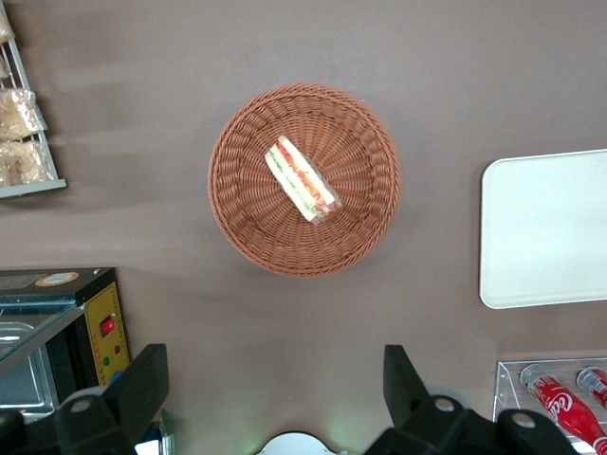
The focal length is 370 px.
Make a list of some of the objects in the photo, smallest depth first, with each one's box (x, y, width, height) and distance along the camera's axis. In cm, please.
- packaged bread: [265, 136, 77, 89], 52.0 cm
- packaged bread: [0, 155, 11, 33], 57.3 cm
- packaged bread: [0, 141, 53, 44], 58.1 cm
- round wicker basket: [209, 83, 191, 194], 58.3 cm
- red cola bottle: [520, 364, 87, 91], 58.7 cm
- white rectangular tray: [480, 150, 127, 159], 62.5 cm

